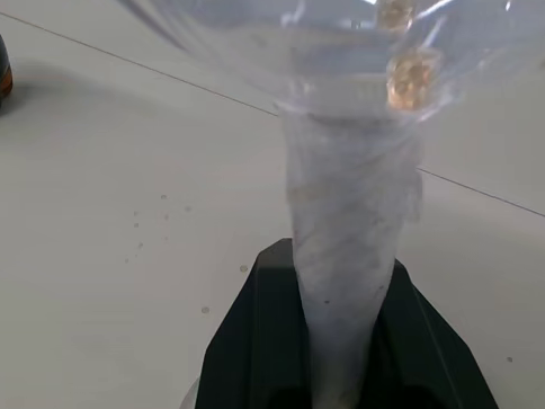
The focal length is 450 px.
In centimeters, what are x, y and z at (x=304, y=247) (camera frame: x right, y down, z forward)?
(0.4, 0.6, 6.2)

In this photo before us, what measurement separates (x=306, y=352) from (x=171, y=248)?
123mm

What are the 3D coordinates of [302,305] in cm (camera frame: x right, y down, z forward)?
(0.4, 1.5, 6.5)

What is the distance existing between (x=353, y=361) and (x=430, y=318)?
0.043 feet

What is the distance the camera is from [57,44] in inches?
13.01

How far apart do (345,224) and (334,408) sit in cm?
3.1

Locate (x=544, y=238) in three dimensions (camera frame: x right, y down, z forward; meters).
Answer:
(0.110, 0.014, 0.178)

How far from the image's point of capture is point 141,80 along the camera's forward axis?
28.4 centimetres

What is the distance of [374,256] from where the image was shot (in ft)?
0.203

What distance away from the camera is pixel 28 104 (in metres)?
0.264

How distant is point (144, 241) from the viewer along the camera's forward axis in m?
0.178

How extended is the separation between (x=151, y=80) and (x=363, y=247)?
0.254m

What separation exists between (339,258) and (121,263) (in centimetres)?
12.8

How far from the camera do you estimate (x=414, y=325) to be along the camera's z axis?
63 millimetres

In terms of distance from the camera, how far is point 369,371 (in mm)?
66

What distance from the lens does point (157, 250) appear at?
0.174 metres

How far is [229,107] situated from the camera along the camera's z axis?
25.4 centimetres

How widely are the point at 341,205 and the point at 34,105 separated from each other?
0.830ft
